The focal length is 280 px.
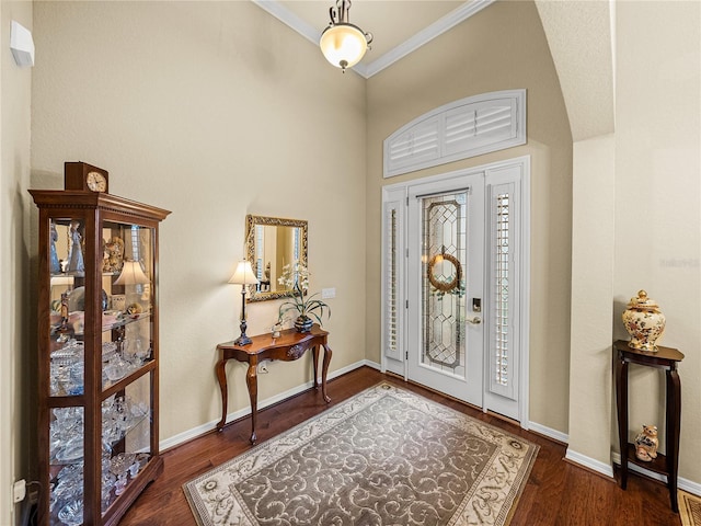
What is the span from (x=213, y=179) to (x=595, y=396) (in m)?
3.46

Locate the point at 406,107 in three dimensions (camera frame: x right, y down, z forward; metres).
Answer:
(0.69, -1.89, 3.41)

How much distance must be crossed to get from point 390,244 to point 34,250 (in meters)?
3.11

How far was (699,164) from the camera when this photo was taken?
5.91 ft

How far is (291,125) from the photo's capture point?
3027 mm

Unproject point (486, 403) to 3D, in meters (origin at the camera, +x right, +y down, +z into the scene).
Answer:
(1.33, 1.37, 2.73)

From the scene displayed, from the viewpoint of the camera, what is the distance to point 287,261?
2979mm

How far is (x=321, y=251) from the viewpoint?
334cm

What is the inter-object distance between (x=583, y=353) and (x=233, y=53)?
386 centimetres

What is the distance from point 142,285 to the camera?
1.87 meters

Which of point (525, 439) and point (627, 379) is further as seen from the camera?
point (525, 439)

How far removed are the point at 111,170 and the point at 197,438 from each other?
2200 mm

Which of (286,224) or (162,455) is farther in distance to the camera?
(286,224)

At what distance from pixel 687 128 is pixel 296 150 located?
3089 mm

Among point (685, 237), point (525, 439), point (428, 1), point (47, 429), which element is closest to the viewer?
point (47, 429)

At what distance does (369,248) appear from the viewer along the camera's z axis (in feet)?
12.6

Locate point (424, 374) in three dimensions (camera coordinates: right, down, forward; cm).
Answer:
(86, 129, 325)

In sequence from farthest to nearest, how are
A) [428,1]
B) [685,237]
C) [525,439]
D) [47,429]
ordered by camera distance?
[428,1] > [525,439] > [685,237] > [47,429]

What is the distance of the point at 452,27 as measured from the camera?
2945mm

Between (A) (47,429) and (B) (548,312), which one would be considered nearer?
(A) (47,429)

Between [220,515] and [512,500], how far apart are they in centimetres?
178

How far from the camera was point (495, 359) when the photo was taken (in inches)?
105

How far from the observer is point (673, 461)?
1.73 metres
